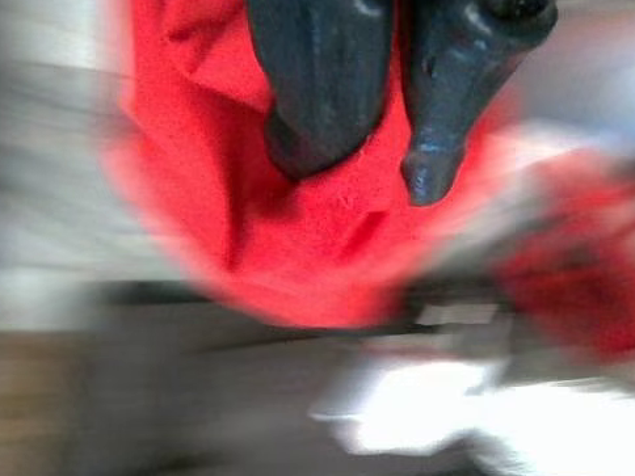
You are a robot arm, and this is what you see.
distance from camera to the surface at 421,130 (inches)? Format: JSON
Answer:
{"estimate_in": 2.7}
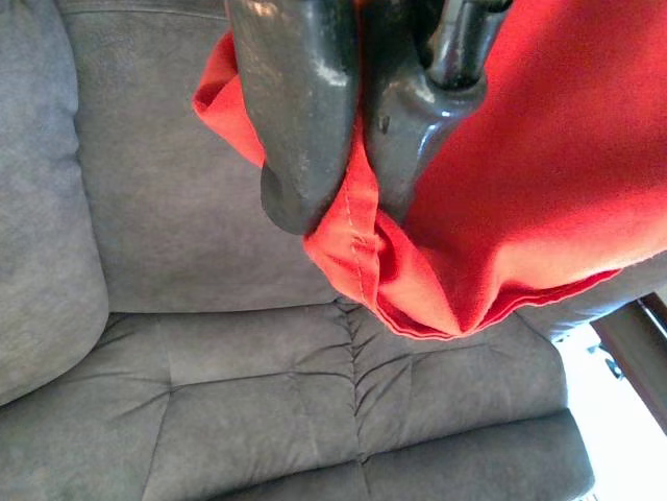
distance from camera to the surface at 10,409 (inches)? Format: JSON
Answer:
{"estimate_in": 24.0}
